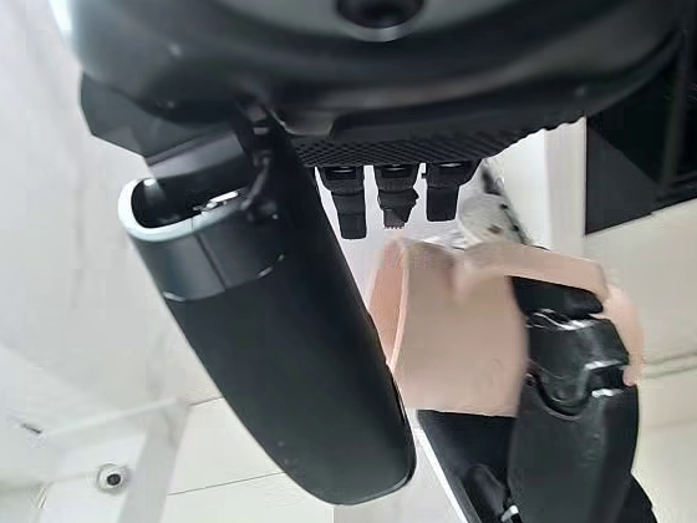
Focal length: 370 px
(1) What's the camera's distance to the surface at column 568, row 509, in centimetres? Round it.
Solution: 14 cm
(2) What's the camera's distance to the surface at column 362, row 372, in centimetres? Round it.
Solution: 7 cm
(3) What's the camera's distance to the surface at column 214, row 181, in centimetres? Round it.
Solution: 5 cm
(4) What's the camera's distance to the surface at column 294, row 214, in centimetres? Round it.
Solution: 6 cm
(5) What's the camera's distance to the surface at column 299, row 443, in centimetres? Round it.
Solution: 8 cm
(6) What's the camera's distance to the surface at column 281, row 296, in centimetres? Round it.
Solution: 6 cm
